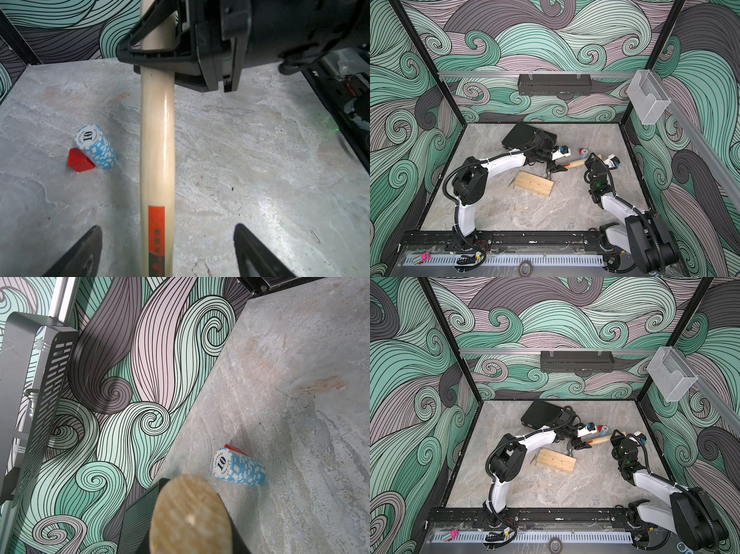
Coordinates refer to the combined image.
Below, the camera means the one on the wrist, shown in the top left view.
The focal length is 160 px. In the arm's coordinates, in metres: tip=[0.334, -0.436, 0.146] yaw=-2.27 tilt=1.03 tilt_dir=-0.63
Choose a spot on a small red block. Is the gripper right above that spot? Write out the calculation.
Small red block: at (79, 160)
Where the gripper would land: (175, 234)
Error right in the image ≈ -0.163 m
Error up in the image ≈ 0.105 m
Image right, in the arm's axes = (cos(yaw), sin(yaw)) = (cos(-2.27), sin(-2.27)) = (-0.644, -0.765)
Image up, in the arm's axes = (-sin(yaw), cos(yaw)) = (0.765, -0.644)
Move = error right * image right + error up * image up = -0.163 * (-0.644, -0.765) + 0.105 * (0.765, -0.644) = (0.185, 0.057) m
New position = tip + move = (0.334, -0.436) + (0.185, 0.057) = (0.519, -0.379) m
Distance to move = sqrt(0.185^2 + 0.057^2) = 0.194 m
Lined up (within 0.02 m)? 0.194 >= 0.02, so no
